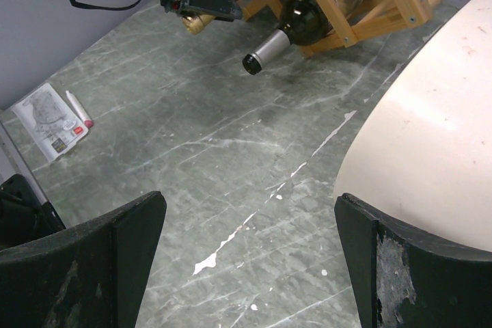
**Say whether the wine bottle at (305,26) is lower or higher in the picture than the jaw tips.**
higher

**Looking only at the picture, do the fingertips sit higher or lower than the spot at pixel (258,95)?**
lower

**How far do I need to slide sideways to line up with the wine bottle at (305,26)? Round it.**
right by 7 centimetres

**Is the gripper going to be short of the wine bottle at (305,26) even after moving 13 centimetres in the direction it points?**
yes

